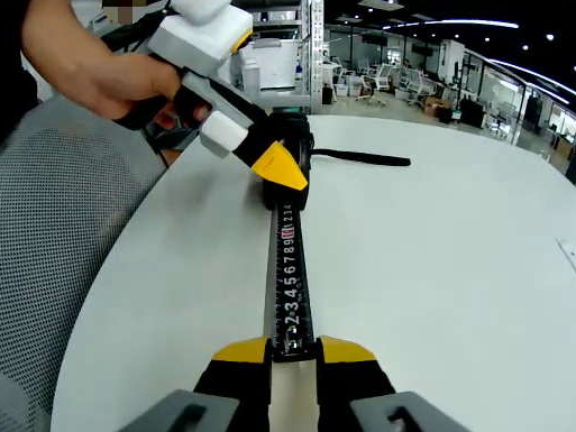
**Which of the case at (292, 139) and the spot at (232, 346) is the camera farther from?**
case at (292, 139)

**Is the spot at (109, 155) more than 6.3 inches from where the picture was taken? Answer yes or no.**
yes

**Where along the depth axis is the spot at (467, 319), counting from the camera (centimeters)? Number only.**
13.2

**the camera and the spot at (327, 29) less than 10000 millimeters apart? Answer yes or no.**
yes

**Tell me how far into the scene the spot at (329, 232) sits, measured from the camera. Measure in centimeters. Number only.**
21.4

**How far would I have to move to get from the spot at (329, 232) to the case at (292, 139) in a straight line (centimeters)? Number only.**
9.4

